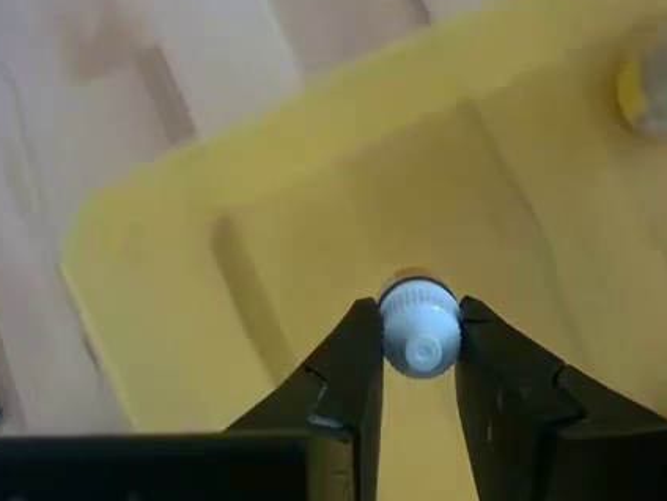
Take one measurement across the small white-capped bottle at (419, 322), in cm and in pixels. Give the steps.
Actual span ≈ 2.1 cm
Endpoints: (417, 276), (423, 378)
Span in the image = √((423 - 417)² + (378 - 276)²) = 102 px
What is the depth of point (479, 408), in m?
0.088
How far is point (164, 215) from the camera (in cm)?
19.6
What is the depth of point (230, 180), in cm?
19.2
